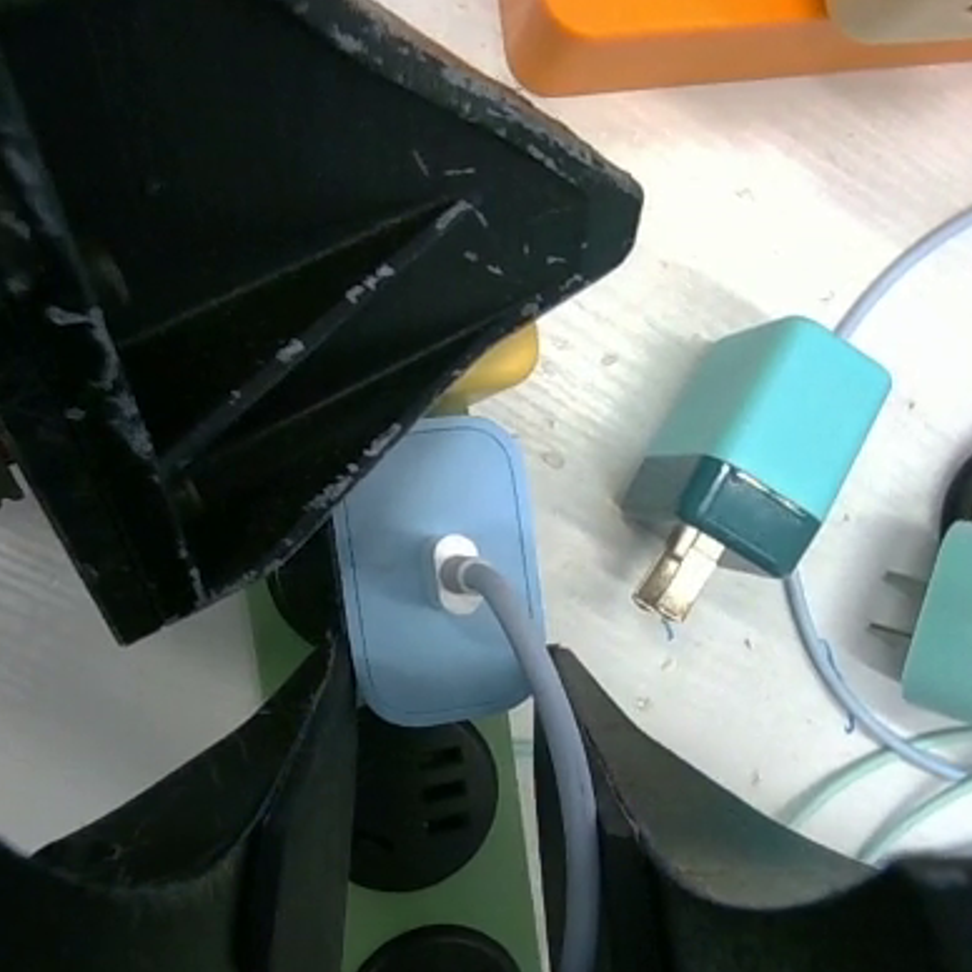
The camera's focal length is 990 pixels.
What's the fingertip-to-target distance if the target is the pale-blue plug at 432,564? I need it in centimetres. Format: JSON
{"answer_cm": 2.4}

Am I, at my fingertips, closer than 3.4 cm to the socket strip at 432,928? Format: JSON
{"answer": false}

